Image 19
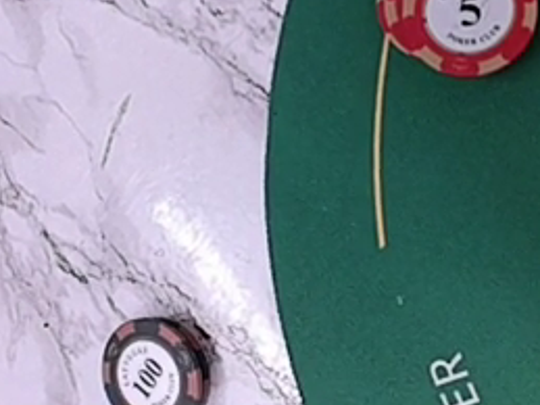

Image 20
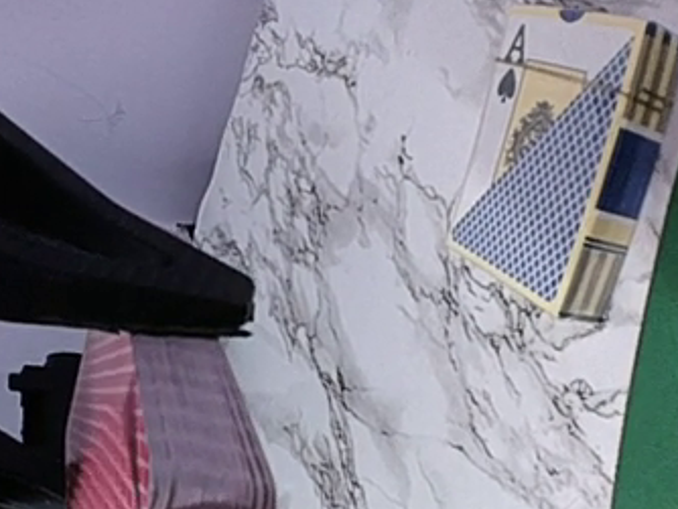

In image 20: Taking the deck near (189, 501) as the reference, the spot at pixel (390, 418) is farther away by 22.7 centimetres.
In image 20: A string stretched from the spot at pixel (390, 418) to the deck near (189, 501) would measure 23.5 centimetres.
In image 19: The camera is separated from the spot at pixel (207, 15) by 25.2 centimetres.
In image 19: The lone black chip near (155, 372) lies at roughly 23.9 centimetres from the camera.
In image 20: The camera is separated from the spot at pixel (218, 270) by 11.9 centimetres.
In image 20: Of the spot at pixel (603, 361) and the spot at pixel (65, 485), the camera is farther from the spot at pixel (603, 361).
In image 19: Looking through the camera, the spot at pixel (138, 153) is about 26.0 centimetres away.
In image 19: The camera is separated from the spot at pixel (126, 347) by 24.4 centimetres.
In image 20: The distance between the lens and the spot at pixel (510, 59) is 23.0 centimetres.
